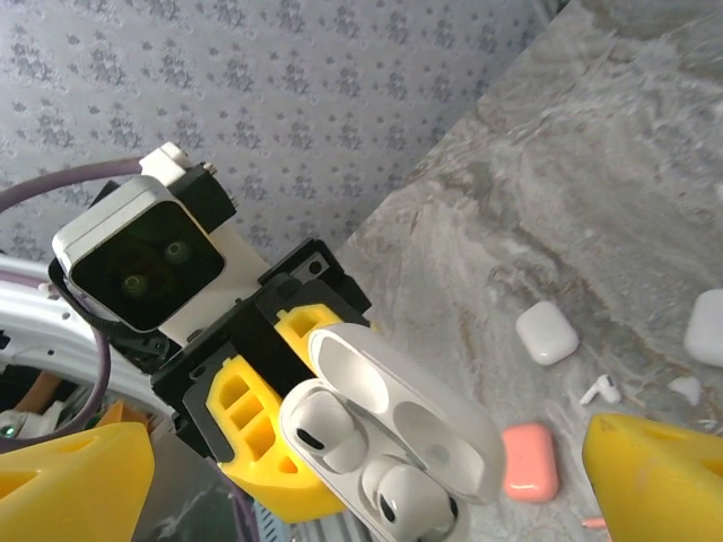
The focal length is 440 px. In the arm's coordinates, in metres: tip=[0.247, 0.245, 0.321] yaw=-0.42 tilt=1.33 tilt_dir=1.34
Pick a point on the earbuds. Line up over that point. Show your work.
Earbuds: pixel (320, 433)
Going straight down, the gripper lands at: (426, 472)
Gap right in the picture ≈ -0.022 m
Gap up in the picture ≈ 0.012 m
Picture right, in the arm's axes = (cos(yaw), sin(yaw)) = (cos(-0.42), sin(-0.42)) = (0.913, -0.408)
Picture up, in the arm's axes = (-sin(yaw), cos(yaw)) = (0.408, 0.913)
Move = gap right × picture right + gap up × picture up = -0.022 × (0.913, -0.408) + 0.012 × (0.408, 0.913) = (-0.015, 0.020) m
Goal = tip + move = (0.247, 0.245) + (-0.015, 0.020) = (0.232, 0.265) m
Distance to move = √((-0.015)² + 0.020²) = 0.025 m
Lined up before the move (within 0.02 m)? 0.025 ≥ 0.02, so no
